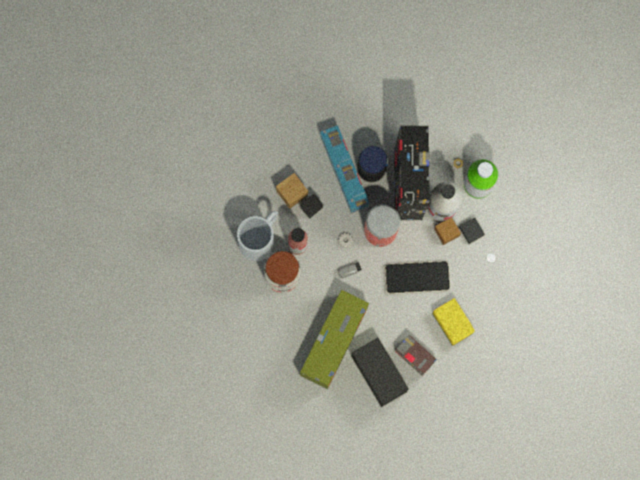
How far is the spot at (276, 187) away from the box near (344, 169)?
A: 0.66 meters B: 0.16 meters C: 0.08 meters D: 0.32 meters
B: 0.16 meters

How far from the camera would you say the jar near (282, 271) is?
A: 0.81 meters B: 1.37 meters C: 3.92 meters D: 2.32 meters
C: 3.92 meters

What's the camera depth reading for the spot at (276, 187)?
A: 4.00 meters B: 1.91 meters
A: 4.00 meters

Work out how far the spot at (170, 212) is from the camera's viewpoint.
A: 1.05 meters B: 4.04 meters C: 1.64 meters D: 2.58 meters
B: 4.04 meters

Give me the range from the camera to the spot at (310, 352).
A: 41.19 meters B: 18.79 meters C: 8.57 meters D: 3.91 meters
D: 3.91 meters

